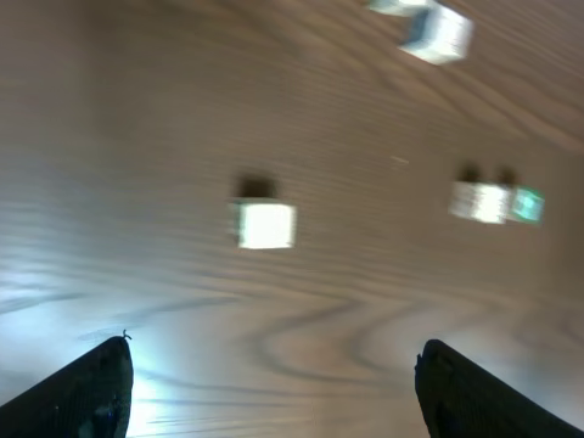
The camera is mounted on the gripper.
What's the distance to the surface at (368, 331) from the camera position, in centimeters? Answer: 36.1cm
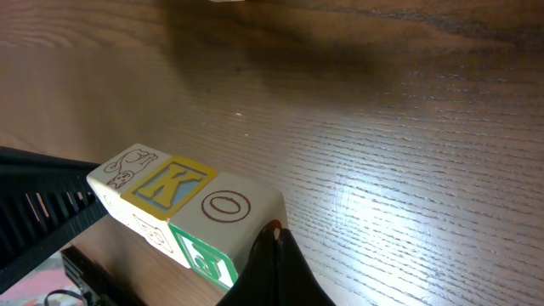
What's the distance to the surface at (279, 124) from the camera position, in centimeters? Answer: 20.2cm
